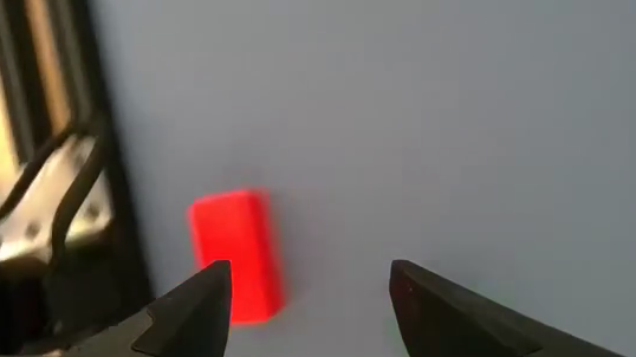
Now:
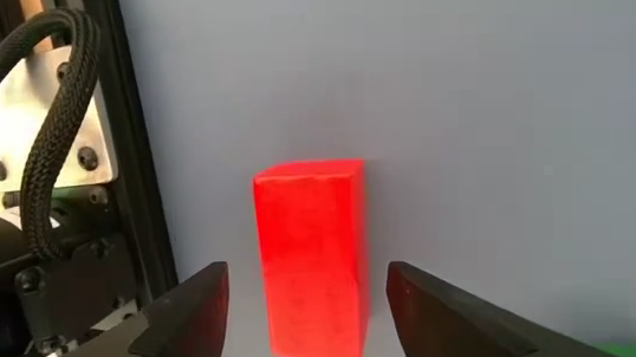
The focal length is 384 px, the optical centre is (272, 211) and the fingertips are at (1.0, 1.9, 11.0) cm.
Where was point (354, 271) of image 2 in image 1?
[260, 264]
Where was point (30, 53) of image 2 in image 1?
[61, 146]
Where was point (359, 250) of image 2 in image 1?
[263, 251]
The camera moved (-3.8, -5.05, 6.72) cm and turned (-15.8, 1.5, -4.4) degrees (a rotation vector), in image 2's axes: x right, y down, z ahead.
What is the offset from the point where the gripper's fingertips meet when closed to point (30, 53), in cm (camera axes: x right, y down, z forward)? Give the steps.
Match in image 1: (61, 146)
Lens distortion: small
With the camera's turn undone = (61, 146) rotated by (15.8, -1.5, 4.4) degrees = (36, 7)
Disparity in y = 7 - 53 = -46 px
Pixels from centre = 7 - 211 = -204 px
Depth = (focal length × move down - pixels from centre × move ahead) / disparity = (384 × (-5.05) - (-204) × 6.72) / (-46) = (-1939.2 - (-1370.88)) / (-46) = -568.32 / (-46) = 12.4 cm
Right of the camera = (x - centre x) × depth / focal length = (30 - 272) × 12.4 / 384 = -7.8 cm
Down from the camera = (y - centre y) × depth / focal length = (53 - 211) × 12.4 / 384 = -5.1 cm
Offset = (right, down, depth) - fingertips = (-7.8, -5.1, 12.4) - (1.0, 1.9, 11.0) = (-8.8, -7.0, 1.4) cm
Between the fingers? no
